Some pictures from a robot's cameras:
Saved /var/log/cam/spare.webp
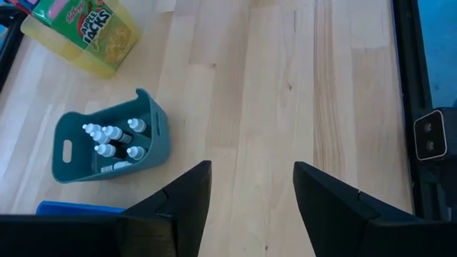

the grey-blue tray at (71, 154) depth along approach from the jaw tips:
0.202 m
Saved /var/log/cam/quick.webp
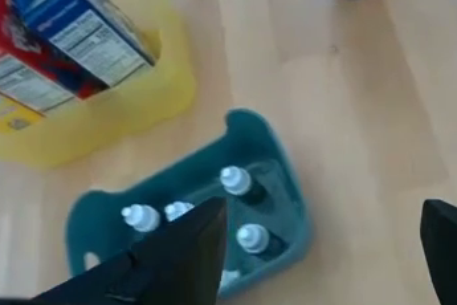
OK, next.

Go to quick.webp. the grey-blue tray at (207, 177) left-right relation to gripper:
left
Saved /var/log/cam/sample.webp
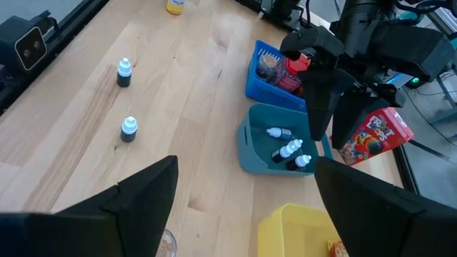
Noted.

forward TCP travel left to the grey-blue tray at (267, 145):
0.275 m
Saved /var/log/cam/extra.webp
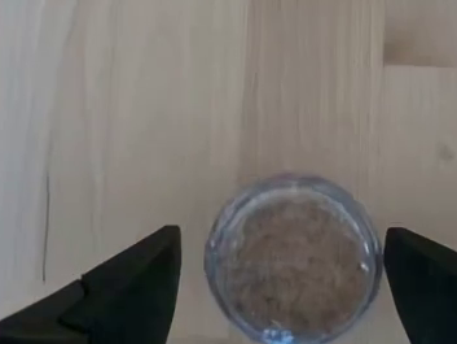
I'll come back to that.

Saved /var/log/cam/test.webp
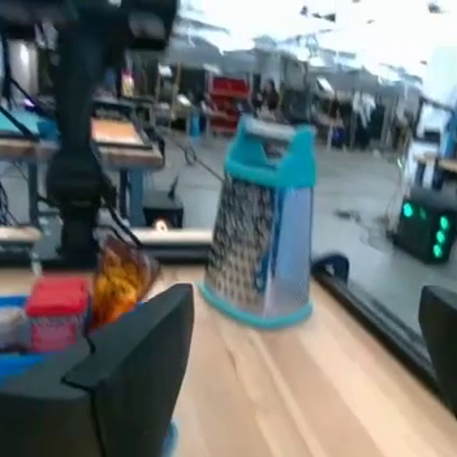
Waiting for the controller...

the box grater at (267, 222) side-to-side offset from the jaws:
left 0.016 m
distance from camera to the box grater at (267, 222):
0.515 m
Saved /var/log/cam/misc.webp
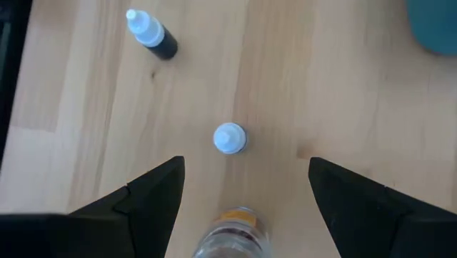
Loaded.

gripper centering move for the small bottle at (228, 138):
left 0.010 m, up 0.007 m
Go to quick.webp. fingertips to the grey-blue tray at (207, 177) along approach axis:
0.194 m
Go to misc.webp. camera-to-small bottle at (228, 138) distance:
0.123 m
